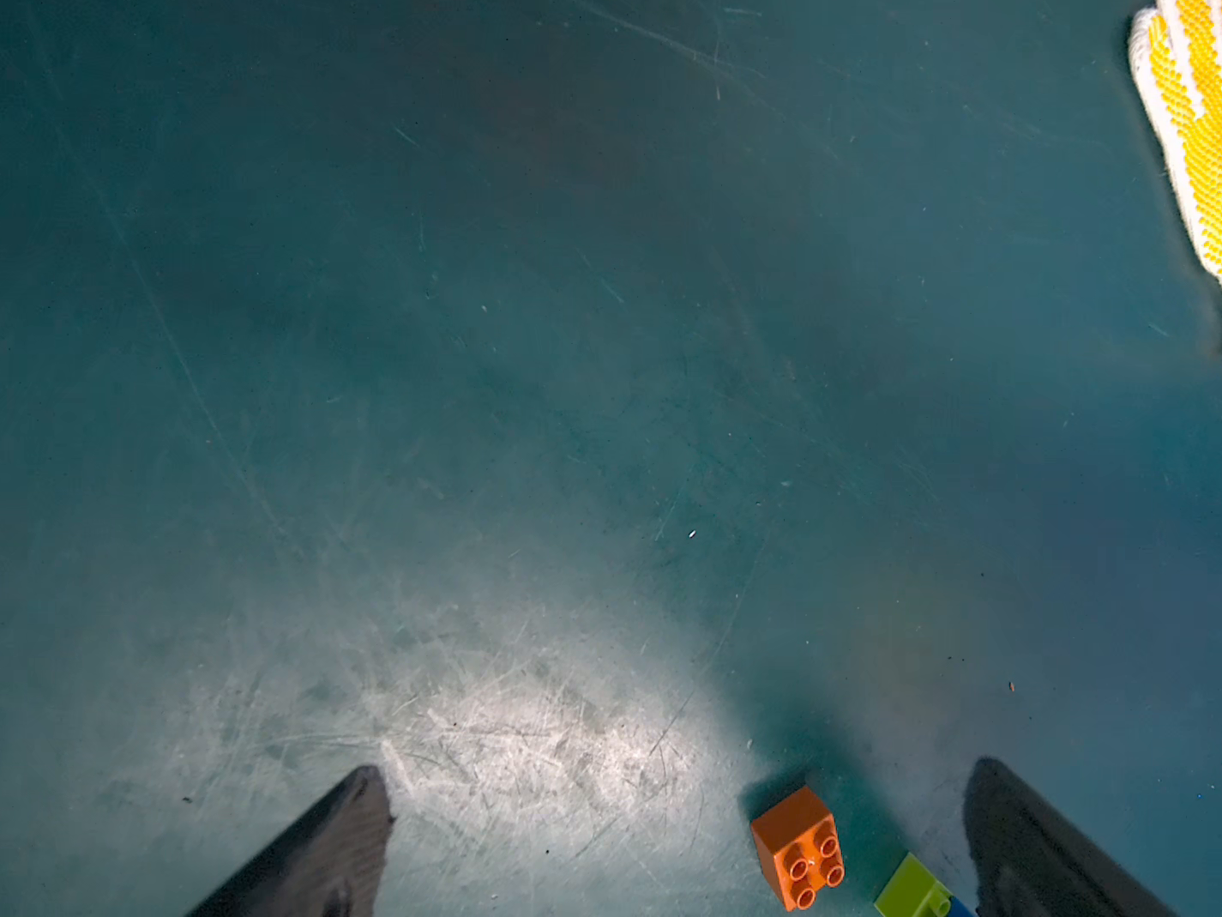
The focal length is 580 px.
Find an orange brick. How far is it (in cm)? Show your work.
Pixel: (797, 840)
Opposite edges: (764, 872), (835, 828)
Span in pixels = √((835 - 764)² + (872 - 828)²) = 84 px
Physical span ≈ 3.5 cm
Distance from the camera = focal length × physical span / span in pixels = 580 × 3.5 / 84 = 24.2 cm
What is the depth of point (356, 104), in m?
0.159
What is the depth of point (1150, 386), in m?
0.326
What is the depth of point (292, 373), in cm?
16.3
